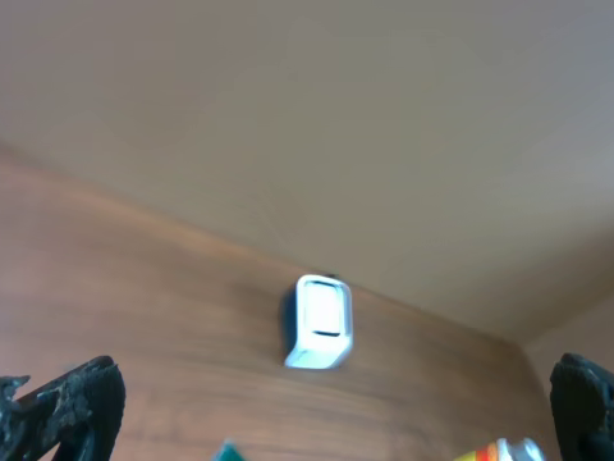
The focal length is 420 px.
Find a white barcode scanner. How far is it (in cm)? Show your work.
Pixel: (317, 319)
Edge pixels: (317, 275), (317, 368)
Size in the image = 368 - 275 = 93 px
True size ≈ 13.7 cm
Depth = focal length * true size / size in the image = 420 * 13.7 / 93 = 61.9 cm
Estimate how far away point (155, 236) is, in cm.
61.1
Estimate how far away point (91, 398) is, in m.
0.08
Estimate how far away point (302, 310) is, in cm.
59.8
